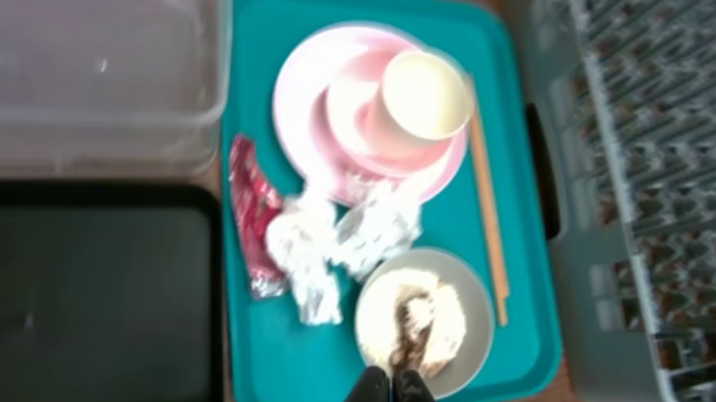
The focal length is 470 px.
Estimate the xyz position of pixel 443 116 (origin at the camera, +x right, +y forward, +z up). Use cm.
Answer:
(6.9, 37.2, 6.7)

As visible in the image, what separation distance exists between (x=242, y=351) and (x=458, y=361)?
7.06 inches

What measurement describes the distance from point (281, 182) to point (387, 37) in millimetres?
177

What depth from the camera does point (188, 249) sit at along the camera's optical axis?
38.1 cm

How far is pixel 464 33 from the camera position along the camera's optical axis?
0.515 meters

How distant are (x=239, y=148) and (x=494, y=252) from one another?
0.254 metres

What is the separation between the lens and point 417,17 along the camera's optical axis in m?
0.503

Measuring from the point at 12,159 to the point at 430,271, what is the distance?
334 millimetres

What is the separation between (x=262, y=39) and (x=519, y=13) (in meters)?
0.279

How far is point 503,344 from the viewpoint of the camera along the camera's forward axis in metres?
0.427

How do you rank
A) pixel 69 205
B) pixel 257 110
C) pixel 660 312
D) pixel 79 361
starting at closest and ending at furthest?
pixel 79 361, pixel 69 205, pixel 257 110, pixel 660 312

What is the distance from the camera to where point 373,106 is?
390mm

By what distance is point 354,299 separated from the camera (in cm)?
40.3

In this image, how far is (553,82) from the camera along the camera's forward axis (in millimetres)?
465

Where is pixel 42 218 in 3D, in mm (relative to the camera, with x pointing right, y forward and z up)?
(-233, 360, -13)

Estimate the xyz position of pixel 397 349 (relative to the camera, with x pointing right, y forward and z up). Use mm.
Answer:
(34, 388, -126)

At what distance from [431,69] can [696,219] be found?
0.374 metres

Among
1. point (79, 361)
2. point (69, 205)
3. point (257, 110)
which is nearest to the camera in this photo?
point (79, 361)

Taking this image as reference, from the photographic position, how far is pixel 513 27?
520 millimetres

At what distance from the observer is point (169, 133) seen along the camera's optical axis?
1.117 ft

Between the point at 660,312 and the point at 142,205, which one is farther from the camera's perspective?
the point at 660,312

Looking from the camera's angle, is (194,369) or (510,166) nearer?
(194,369)
